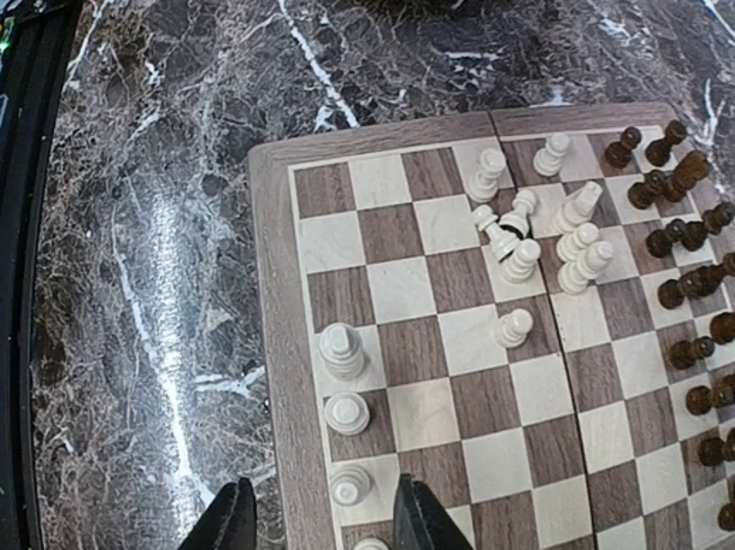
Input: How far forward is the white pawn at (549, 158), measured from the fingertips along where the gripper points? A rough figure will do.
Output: 0.18 metres
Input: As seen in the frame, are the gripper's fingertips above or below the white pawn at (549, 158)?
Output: below
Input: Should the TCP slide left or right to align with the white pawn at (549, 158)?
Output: right
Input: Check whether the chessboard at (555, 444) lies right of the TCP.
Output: yes
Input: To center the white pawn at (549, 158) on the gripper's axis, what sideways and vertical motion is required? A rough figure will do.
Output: right by 0.12 metres, up by 0.03 metres
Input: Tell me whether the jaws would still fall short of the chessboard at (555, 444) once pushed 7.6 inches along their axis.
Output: no
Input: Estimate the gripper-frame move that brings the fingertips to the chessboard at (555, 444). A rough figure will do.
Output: right by 0.11 metres, down by 0.08 metres, forward by 0.08 metres
